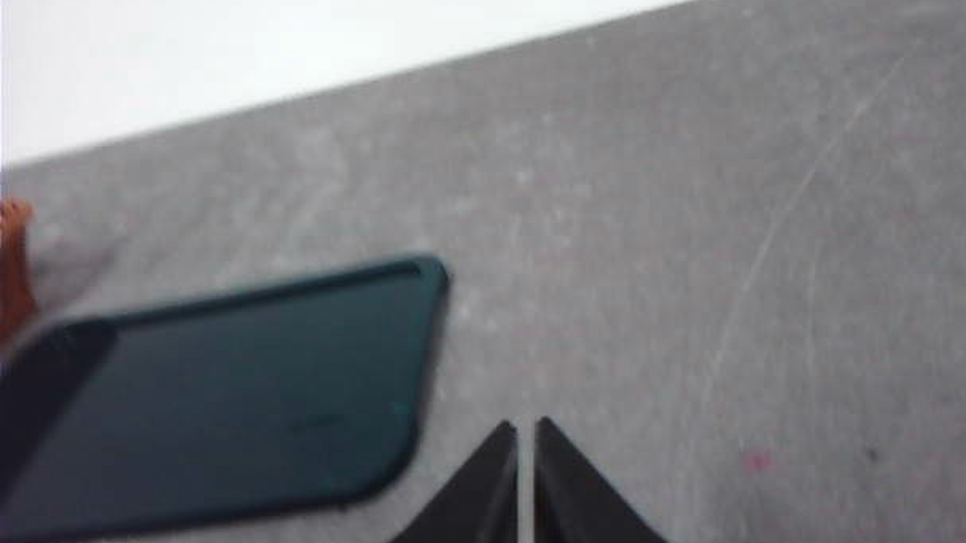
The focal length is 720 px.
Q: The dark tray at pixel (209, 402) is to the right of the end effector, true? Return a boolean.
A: false
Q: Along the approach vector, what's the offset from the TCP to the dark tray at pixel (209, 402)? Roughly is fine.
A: 20 centimetres along the approach axis.
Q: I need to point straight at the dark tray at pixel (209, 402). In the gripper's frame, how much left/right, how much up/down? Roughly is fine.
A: Go 15 centimetres to the left and 12 centimetres down.
